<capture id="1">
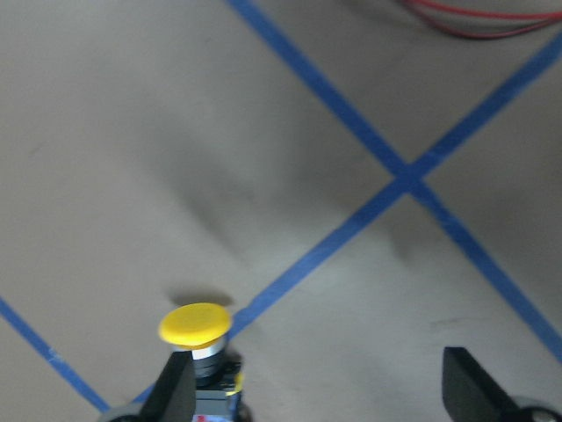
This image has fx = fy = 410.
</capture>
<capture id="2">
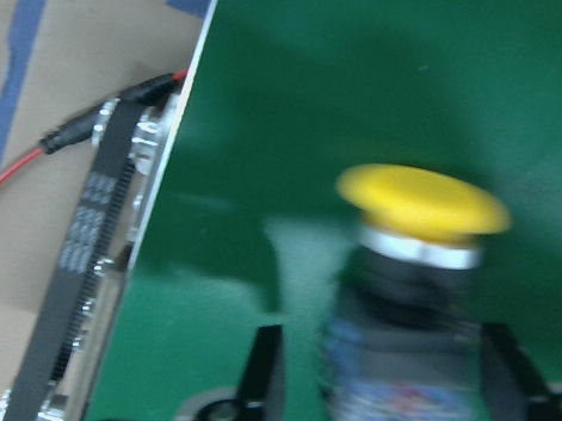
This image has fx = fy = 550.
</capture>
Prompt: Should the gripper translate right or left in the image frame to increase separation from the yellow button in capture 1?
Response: right

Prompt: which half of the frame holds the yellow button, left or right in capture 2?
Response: right

